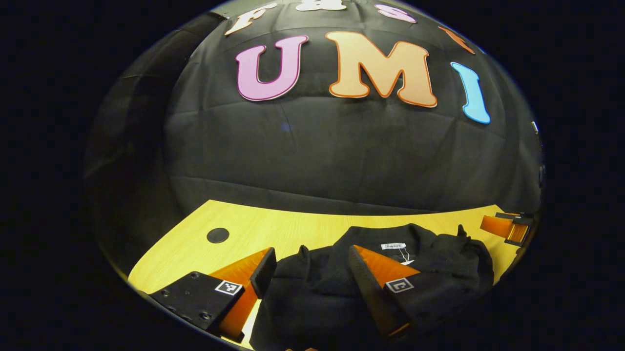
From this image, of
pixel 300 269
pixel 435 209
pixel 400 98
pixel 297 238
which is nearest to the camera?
pixel 300 269

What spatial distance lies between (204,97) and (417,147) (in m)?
0.808

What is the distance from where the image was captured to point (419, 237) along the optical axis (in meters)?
0.218

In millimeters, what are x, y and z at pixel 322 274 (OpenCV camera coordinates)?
(15, 157, 180)

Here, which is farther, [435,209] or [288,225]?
[435,209]

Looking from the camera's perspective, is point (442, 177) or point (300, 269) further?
point (442, 177)

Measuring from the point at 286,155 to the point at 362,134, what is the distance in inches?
9.44

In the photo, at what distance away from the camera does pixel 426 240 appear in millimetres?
198

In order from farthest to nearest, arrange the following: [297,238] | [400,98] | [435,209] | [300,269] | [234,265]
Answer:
[435,209] → [400,98] → [297,238] → [300,269] → [234,265]

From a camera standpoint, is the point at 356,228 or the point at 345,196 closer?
the point at 356,228

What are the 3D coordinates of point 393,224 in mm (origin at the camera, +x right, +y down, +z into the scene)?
(189, 125, 309)

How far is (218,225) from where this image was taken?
0.900 feet

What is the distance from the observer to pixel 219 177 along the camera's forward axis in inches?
21.42

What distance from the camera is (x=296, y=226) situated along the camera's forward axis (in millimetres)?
306

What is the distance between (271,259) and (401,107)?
497 mm

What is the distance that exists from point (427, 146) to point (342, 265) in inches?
17.17

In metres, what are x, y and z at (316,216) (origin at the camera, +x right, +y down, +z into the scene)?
(0.010, 0.103, 0.348)

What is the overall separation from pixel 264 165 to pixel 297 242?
1.087ft

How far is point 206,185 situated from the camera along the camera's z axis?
1.833 ft

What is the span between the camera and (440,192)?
0.388 meters

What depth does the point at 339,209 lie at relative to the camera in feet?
1.660

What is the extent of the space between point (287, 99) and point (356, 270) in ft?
1.584

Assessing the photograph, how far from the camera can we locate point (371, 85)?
340 mm
